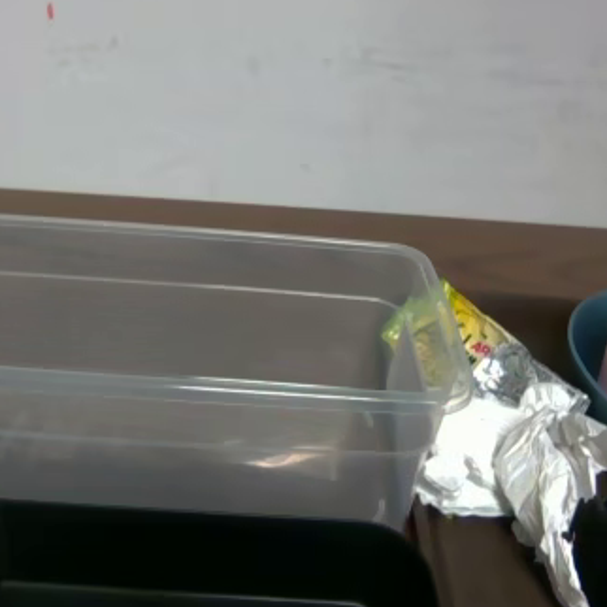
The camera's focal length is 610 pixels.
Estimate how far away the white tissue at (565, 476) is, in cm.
28.2
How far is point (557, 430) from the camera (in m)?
0.285
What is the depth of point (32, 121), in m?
0.572
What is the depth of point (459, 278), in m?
0.515
